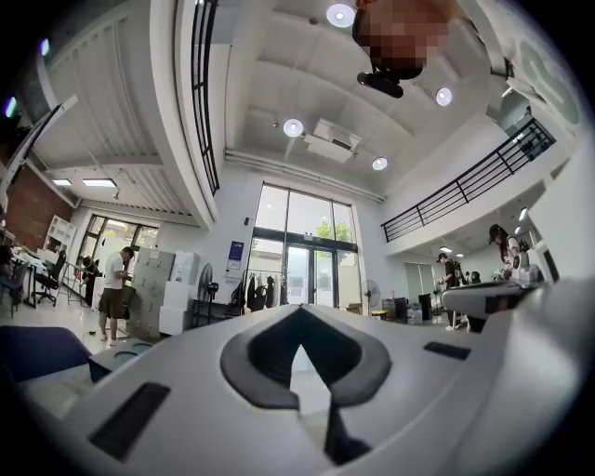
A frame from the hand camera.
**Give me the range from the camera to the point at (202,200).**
~252cm

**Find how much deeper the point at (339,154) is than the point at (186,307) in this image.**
~213cm

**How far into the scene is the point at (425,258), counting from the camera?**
~563cm

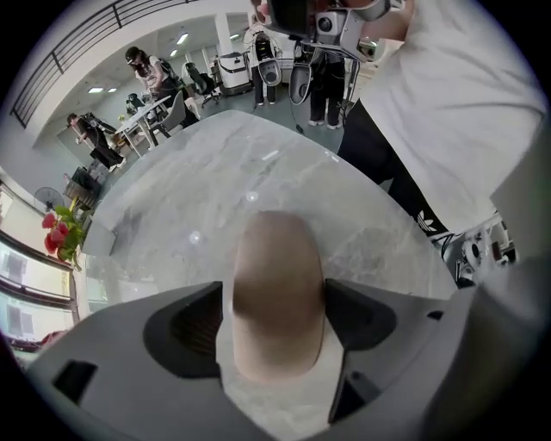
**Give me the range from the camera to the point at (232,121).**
~31cm

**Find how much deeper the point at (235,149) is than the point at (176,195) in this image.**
~4cm

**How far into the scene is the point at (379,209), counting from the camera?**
~17cm

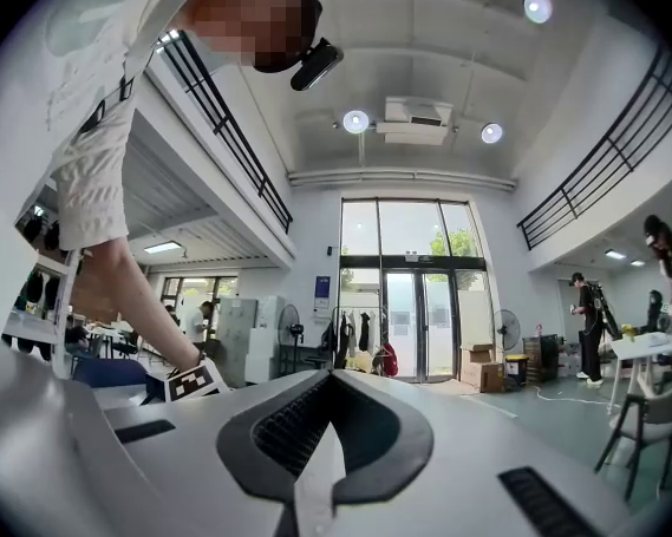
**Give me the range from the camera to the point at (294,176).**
~444cm

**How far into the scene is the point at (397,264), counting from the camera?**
~406cm

